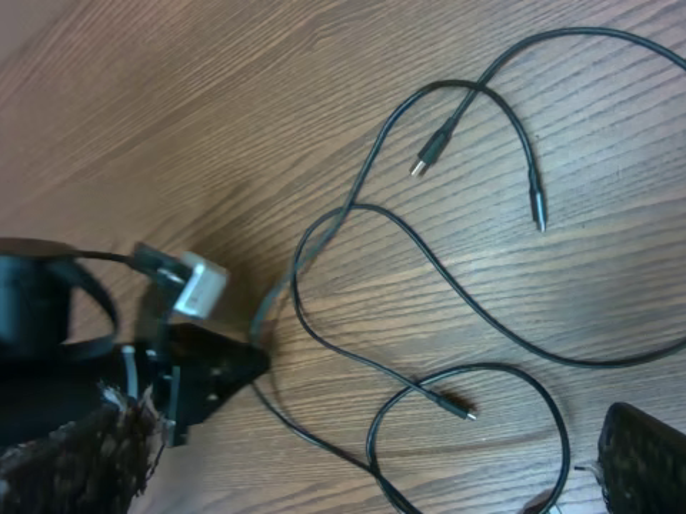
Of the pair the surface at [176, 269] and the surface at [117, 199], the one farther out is the surface at [117, 199].
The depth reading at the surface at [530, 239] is 31.9 cm.
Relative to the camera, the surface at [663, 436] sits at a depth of 7.2 cm.
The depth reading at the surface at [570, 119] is 29.9 cm.
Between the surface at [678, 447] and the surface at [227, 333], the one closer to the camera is the surface at [678, 447].
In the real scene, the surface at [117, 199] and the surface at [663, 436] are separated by 54.1 cm, point to point.
